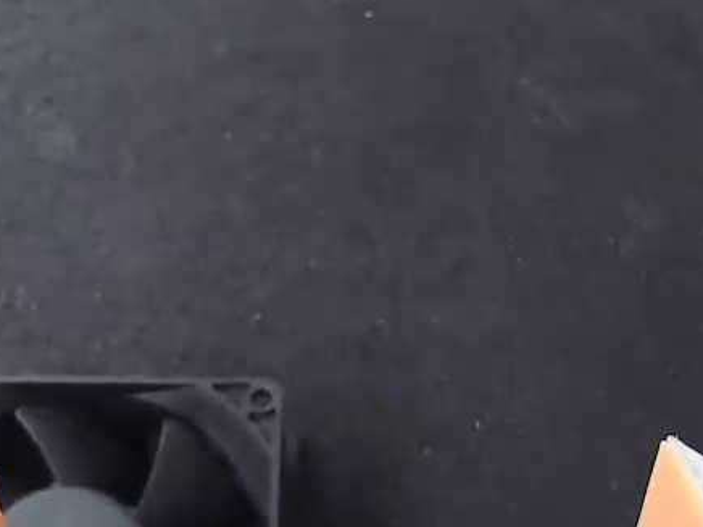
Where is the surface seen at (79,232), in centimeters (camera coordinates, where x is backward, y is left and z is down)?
(-25.2, 8.0, -1.0)

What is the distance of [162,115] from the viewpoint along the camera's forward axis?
276mm

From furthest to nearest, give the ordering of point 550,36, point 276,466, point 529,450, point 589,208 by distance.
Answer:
1. point 550,36
2. point 589,208
3. point 529,450
4. point 276,466

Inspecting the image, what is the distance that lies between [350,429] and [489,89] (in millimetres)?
122

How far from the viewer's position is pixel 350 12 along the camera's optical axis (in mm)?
299

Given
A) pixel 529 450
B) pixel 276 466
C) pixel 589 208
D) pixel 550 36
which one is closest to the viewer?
pixel 276 466

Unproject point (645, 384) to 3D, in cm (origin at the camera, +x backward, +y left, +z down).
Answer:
(-21.9, -7.7, 3.0)

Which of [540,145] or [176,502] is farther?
[540,145]

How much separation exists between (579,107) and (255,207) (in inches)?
4.23

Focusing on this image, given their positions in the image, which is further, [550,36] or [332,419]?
[550,36]

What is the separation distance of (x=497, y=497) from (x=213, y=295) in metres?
0.093

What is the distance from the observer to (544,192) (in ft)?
0.830

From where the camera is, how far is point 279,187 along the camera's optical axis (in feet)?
0.844

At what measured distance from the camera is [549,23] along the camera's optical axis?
0.293 metres

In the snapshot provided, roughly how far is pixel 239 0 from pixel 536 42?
106 millimetres

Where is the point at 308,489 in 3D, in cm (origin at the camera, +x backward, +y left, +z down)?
(-20.9, 1.0, 5.4)

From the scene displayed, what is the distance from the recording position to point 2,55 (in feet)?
0.981

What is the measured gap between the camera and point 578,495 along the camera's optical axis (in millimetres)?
204

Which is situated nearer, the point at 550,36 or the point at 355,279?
the point at 355,279

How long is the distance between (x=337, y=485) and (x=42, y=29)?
20.5cm

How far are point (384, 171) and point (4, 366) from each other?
12.2cm

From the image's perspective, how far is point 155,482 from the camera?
0.182m

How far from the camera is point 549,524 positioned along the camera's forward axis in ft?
0.659
